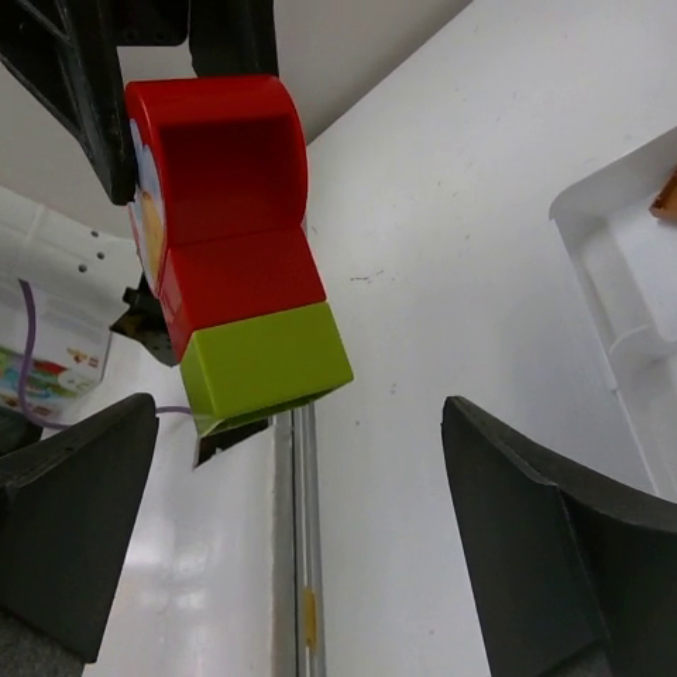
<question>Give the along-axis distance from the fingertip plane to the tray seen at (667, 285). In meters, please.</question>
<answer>About 0.137 meters</answer>
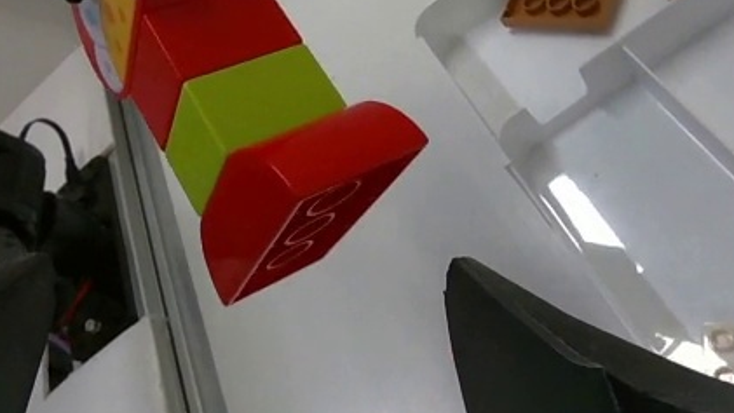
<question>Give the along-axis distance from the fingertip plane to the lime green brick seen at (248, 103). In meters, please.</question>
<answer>About 0.024 meters</answer>
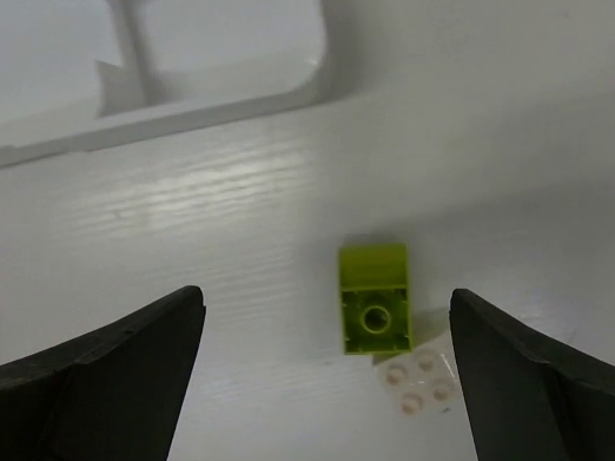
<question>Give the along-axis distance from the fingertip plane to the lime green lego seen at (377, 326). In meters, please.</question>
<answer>About 0.024 meters</answer>
